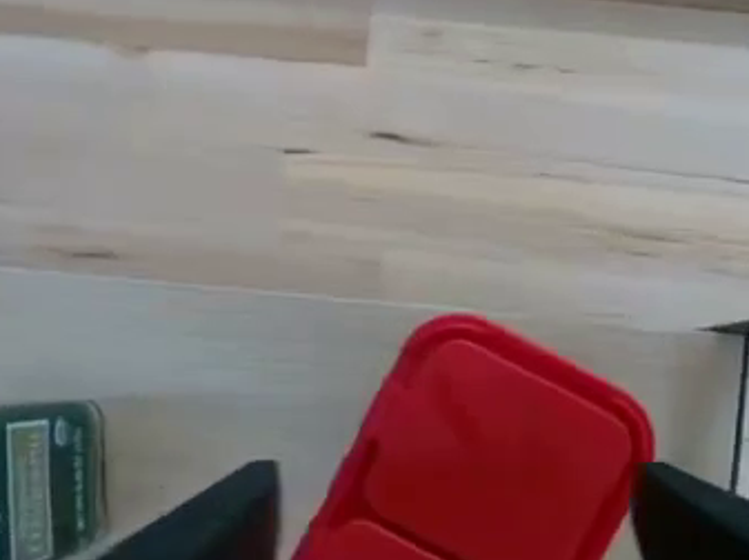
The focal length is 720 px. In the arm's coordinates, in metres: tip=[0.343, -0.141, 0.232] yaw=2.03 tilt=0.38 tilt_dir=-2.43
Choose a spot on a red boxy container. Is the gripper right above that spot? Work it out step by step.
Red boxy container: at (465, 521)
Going straight down, the gripper lands at: (465, 474)
Gap right in the image ≈ 0.000 m
Gap up in the image ≈ -0.008 m
Image right, in the arm's axes = (cos(yaw), sin(yaw)) = (cos(2.03), sin(2.03)) = (-0.443, 0.896)
Image up, in the arm's axes = (-sin(yaw), cos(yaw)) = (-0.896, -0.443)
Move = gap right × image right + gap up × image up = 0.000 × (-0.443, 0.896) + (-0.008) × (-0.896, -0.443) = (0.007, 0.004) m
New position = tip + move = (0.343, -0.141) + (0.007, 0.004) = (0.350, -0.137) m
Distance to move = √(0.007² + 0.004²) = 0.008 m
Lined up (within 0.02 m)? 0.008 < 0.02, so yes
